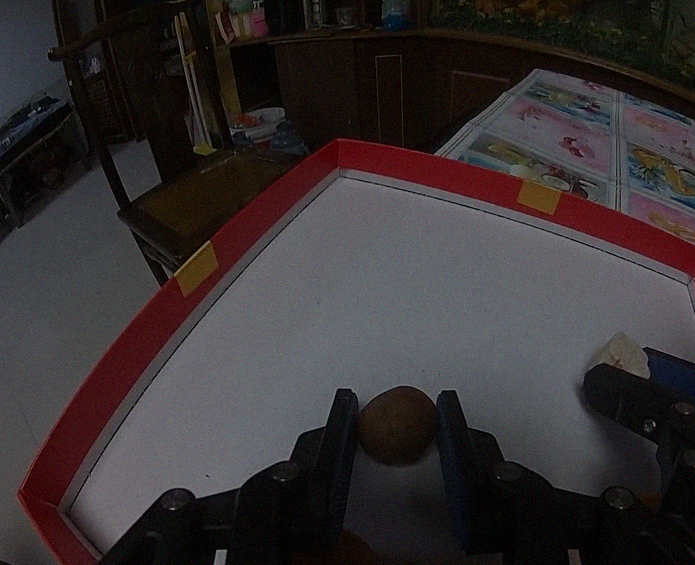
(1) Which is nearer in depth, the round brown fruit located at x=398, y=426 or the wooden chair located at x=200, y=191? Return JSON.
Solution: {"answer": "round brown fruit"}
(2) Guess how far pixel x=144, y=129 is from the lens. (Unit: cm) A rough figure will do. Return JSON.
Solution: {"answer_cm": 81}
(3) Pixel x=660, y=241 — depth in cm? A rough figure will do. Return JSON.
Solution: {"answer_cm": 16}
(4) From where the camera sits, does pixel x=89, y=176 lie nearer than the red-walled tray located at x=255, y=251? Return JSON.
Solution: {"answer": false}
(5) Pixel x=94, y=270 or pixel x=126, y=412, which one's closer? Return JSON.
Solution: {"answer": "pixel x=126, y=412"}
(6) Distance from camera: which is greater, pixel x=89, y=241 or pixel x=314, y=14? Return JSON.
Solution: {"answer": "pixel x=89, y=241"}
